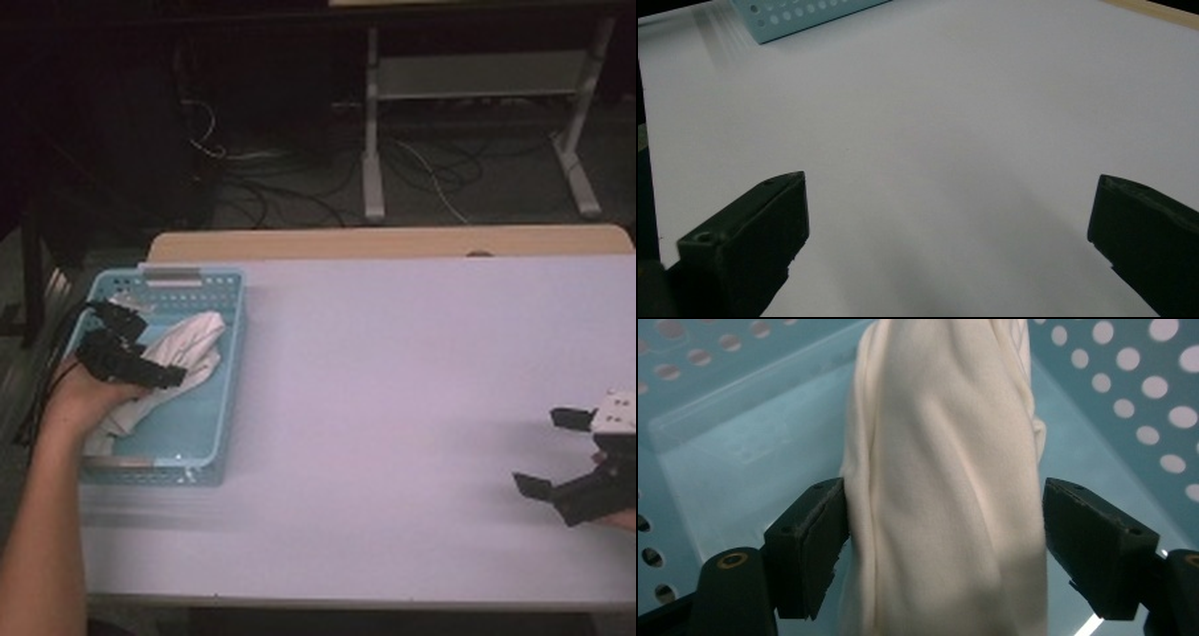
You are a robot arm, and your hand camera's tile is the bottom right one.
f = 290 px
Q: If I'm looking through this camera, how far away is the cloth at [949, 492], in cm? Answer in JSON.
A: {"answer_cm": 6.8}
Q: If I'm looking through this camera, how far away is the spot at pixel [1027, 604], in cm? Answer in JSON.
A: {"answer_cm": 7.1}
Q: If I'm looking through this camera, how far away is the spot at pixel [939, 337], in cm? Answer in JSON.
A: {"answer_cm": 7.6}
Q: If I'm looking through this camera, how far away is the basket at [759, 438], in cm? Answer in JSON.
A: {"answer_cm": 14.5}
